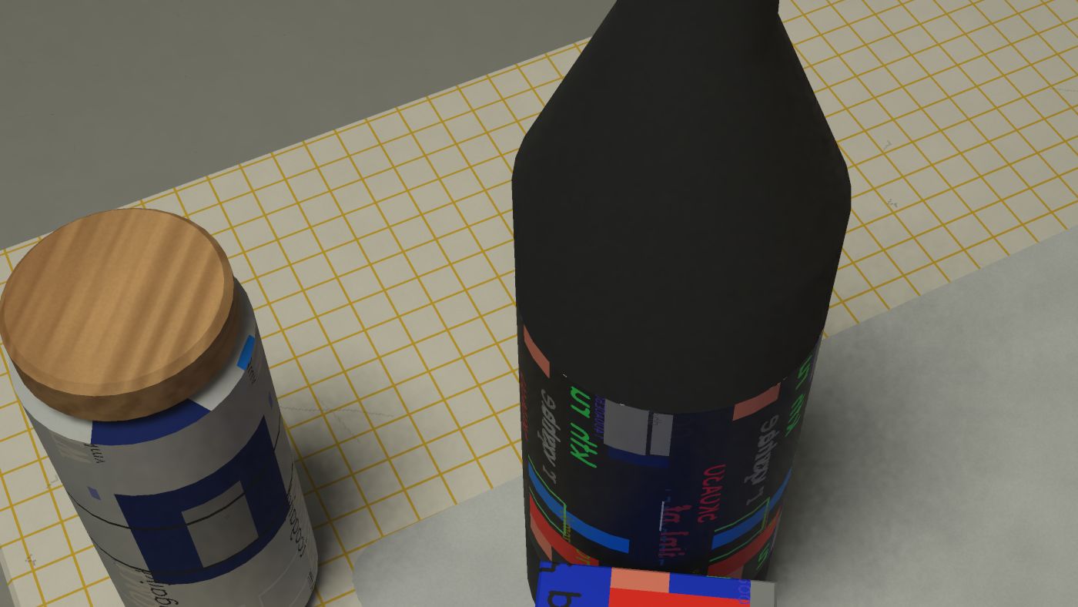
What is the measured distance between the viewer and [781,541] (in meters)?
0.51

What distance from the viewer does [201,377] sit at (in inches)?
14.88

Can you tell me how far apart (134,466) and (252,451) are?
1.39 inches

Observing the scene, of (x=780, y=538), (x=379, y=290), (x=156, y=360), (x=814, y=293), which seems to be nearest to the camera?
(x=814, y=293)

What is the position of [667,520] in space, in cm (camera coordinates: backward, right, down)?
(-40.3, 3.3, 5.5)

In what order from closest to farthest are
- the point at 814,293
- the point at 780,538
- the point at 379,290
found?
the point at 814,293 → the point at 780,538 → the point at 379,290

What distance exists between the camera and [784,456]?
1.333ft

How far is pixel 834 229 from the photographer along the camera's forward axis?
34.1cm

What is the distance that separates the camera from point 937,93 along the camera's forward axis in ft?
2.05

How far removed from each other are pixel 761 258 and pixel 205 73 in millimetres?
1676

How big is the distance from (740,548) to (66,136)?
1.58m

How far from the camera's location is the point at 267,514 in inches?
17.22

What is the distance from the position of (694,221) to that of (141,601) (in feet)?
0.73

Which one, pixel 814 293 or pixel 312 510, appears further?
pixel 312 510

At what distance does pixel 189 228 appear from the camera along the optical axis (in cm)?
39.3

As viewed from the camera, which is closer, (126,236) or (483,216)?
(126,236)

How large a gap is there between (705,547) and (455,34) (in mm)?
1594

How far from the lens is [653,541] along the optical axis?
0.41 meters

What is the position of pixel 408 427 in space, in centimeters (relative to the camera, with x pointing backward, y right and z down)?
(-53.6, -4.4, 4.2)

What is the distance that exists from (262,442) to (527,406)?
0.07m

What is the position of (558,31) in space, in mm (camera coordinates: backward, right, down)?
(-1956, 24, -336)

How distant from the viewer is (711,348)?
0.34m

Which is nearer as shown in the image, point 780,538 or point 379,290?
point 780,538
